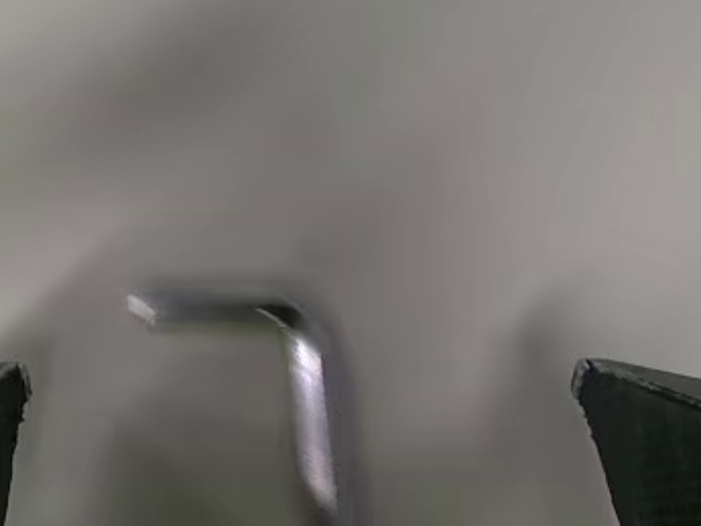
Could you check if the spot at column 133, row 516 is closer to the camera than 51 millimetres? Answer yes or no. No
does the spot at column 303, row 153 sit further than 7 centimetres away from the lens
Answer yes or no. Yes
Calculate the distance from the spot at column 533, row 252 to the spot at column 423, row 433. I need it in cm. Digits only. 3.4
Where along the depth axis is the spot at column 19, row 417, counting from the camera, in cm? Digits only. 10.0
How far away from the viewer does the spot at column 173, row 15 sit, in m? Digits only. 0.133
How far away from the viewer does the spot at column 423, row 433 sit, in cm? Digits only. 11.1
